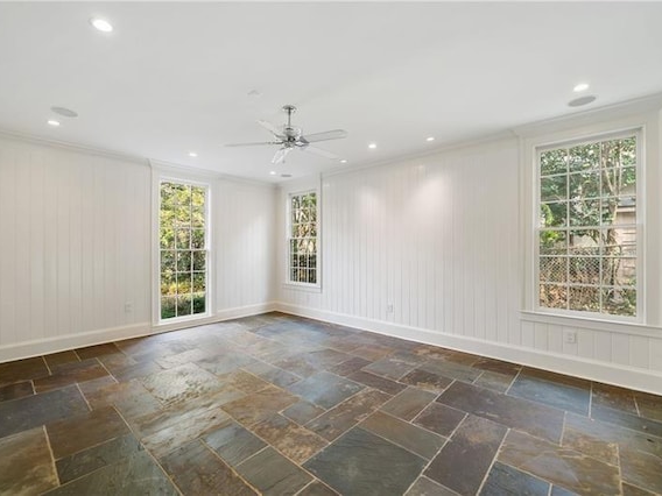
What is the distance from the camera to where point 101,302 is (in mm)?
4415

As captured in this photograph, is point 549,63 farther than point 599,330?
No

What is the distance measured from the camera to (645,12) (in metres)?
1.85

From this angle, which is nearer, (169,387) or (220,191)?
(169,387)

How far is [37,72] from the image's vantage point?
2.43 meters

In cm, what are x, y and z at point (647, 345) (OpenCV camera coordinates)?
(290, 89, 297)

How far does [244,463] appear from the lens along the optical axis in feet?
6.51

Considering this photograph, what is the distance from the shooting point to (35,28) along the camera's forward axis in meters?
1.96

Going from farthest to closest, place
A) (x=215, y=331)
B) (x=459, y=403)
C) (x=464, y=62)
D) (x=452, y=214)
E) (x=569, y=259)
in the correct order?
(x=215, y=331)
(x=452, y=214)
(x=569, y=259)
(x=459, y=403)
(x=464, y=62)

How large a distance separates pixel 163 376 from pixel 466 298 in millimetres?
3574

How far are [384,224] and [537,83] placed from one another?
264 centimetres

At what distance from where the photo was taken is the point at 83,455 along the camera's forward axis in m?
2.05

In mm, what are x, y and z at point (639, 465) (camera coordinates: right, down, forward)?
(1888, 1331, 1981)

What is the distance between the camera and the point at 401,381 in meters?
3.20

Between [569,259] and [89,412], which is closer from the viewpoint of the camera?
[89,412]

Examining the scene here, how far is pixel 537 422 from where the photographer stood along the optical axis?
246 cm

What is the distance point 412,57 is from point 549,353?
3269mm

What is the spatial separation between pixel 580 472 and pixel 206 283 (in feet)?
17.2

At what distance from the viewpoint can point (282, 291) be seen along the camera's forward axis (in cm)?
654

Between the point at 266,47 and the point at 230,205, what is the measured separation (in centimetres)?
402

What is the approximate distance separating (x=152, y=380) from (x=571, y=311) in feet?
14.4

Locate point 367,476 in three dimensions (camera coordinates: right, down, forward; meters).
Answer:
(0.22, 1.34, 1.89)

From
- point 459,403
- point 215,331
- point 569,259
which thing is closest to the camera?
point 459,403
